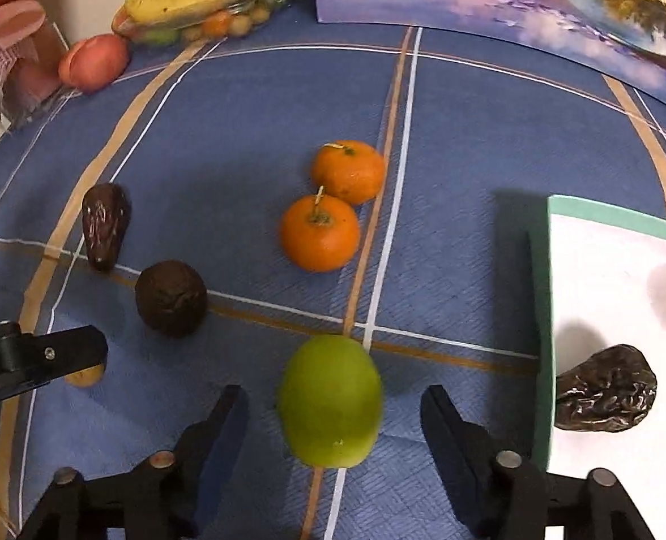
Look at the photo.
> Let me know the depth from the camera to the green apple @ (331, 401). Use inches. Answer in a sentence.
The camera is separated from the green apple @ (331, 401) by 4.3 in.
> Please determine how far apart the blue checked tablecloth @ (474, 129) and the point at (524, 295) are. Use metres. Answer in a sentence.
Taking depth into account, the blue checked tablecloth @ (474, 129) and the point at (524, 295) are 0.109 m apart.
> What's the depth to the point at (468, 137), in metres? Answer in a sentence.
The point at (468, 137) sits 0.189 m from the camera.
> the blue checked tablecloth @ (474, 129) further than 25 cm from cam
No.
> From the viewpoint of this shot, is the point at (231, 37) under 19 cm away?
No.
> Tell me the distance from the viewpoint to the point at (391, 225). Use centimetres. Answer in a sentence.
In camera coordinates, the point at (391, 225) has a depth of 17.0 cm.
